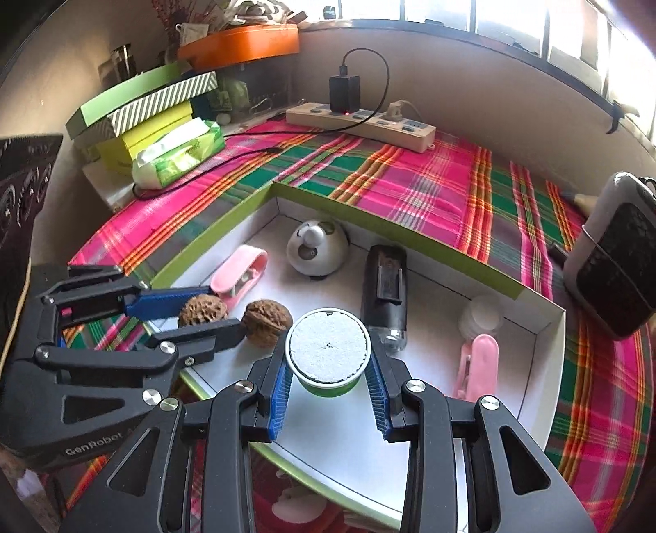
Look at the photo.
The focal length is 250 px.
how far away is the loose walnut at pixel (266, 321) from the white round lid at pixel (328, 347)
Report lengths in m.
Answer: 0.047
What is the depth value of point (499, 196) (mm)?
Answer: 249
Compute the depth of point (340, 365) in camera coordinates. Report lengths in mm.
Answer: 92
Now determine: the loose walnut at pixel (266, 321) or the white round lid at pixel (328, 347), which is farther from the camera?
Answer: loose walnut
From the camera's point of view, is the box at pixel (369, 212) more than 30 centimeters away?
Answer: No.
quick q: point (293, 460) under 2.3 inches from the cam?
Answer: No.
